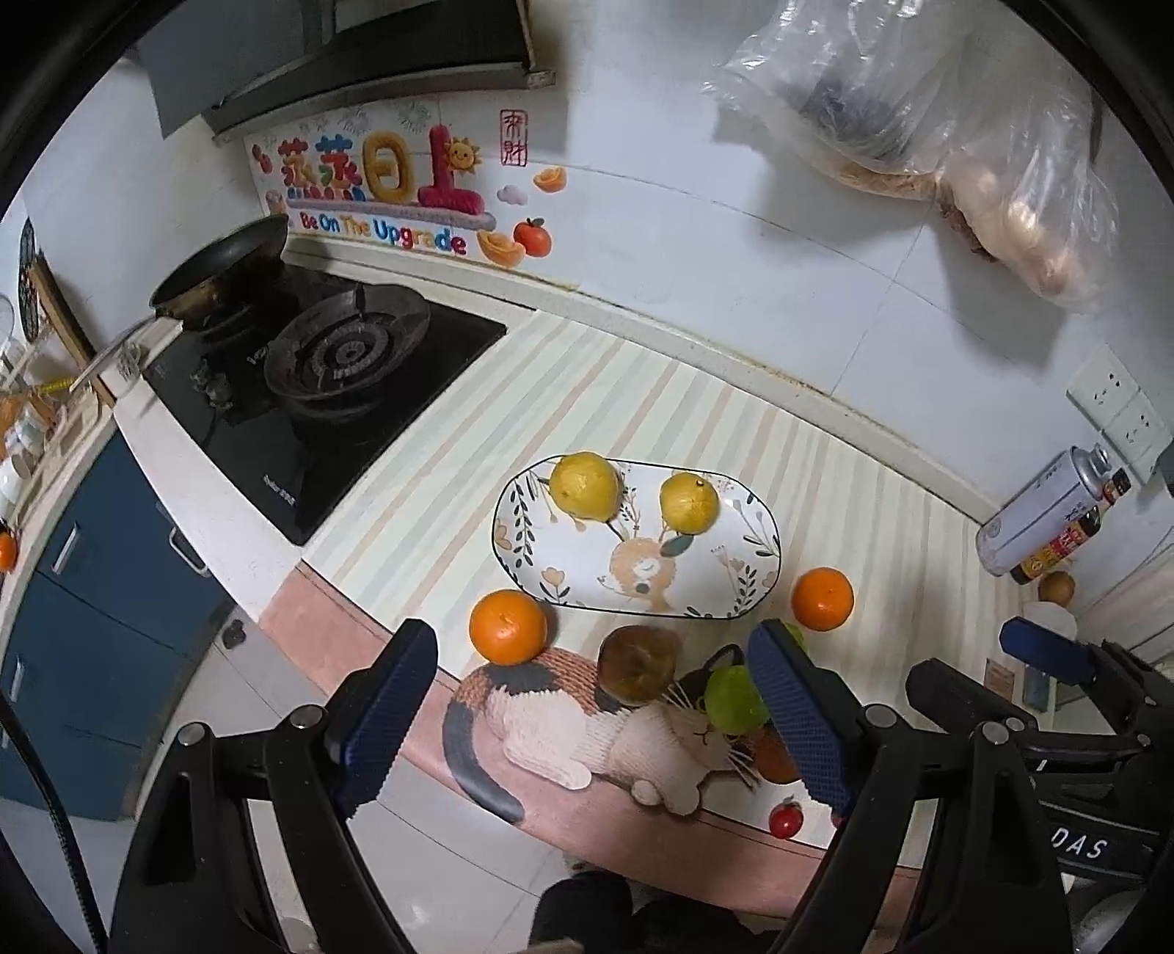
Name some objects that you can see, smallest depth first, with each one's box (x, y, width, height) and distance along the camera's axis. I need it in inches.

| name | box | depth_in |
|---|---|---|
| red cherry tomato | [769, 801, 34, 39] | 11.2 |
| brown round fruit | [753, 725, 48, 59] | 11.9 |
| green fruit | [704, 665, 66, 71] | 12.6 |
| brown round fruit | [598, 625, 82, 81] | 12.9 |
| orange fruit | [469, 589, 78, 77] | 13.6 |
| orange fruit | [791, 567, 63, 65] | 14.8 |
| yellow lemon | [549, 452, 72, 70] | 15.7 |
| yellow lemon | [659, 473, 61, 63] | 15.9 |
| white patterned plate | [492, 457, 288, 162] | 16.7 |
| black gas stove | [144, 265, 362, 280] | 19.0 |

